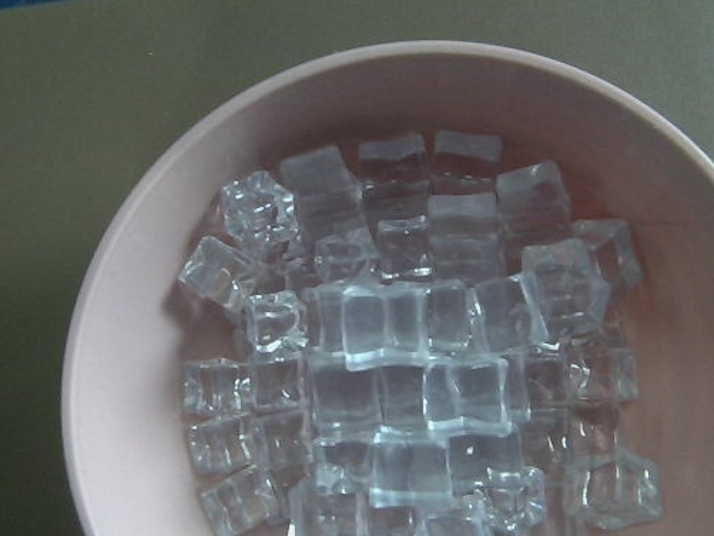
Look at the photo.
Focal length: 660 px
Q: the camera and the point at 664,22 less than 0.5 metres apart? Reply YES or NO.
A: YES
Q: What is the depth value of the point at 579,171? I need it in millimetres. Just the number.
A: 214
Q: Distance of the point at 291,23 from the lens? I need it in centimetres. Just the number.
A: 27.0
